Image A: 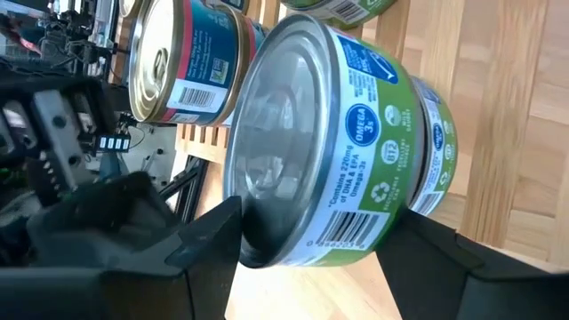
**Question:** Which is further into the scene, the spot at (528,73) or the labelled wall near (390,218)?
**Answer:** the spot at (528,73)

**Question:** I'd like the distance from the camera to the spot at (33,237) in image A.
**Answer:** 0.126 metres

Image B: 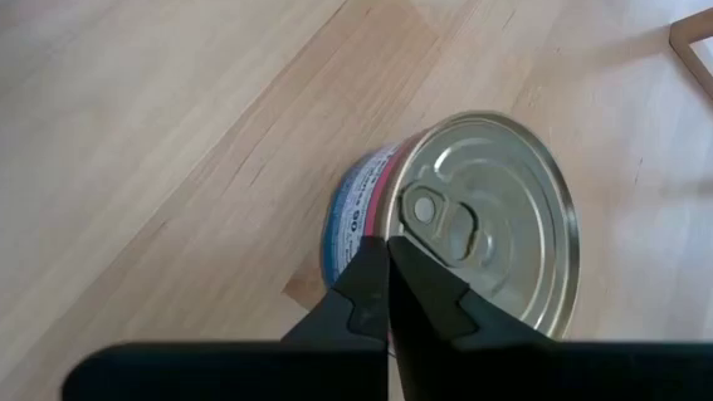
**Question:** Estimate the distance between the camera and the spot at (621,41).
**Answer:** 0.250 metres

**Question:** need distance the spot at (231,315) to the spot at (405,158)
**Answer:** 0.072 metres

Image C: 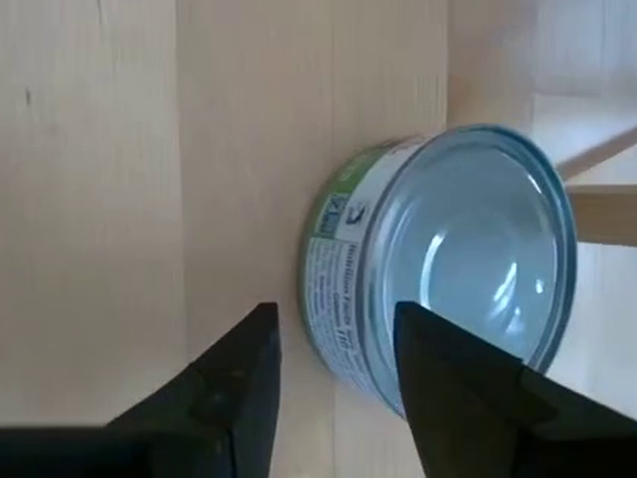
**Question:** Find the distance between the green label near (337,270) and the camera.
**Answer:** 0.135 metres

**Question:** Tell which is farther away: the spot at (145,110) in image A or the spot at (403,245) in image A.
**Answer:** the spot at (145,110) in image A

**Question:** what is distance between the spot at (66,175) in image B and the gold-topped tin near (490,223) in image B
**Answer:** 0.127 metres

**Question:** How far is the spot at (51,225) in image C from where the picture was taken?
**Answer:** 0.115 metres

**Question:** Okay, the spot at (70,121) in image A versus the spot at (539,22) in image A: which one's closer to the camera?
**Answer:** the spot at (539,22) in image A

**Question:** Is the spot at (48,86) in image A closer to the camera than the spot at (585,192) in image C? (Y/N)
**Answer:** Y

